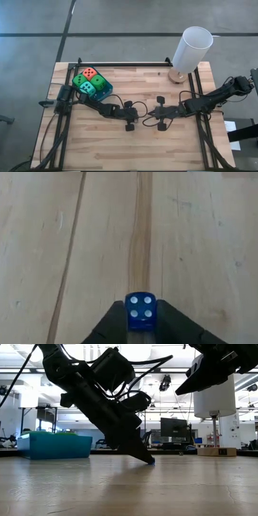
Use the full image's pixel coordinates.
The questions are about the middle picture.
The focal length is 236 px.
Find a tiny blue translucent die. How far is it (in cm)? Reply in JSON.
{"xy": [140, 311], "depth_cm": 10.2}
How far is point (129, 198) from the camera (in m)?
0.145
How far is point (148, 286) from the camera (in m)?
0.119
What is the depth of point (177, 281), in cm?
11.9
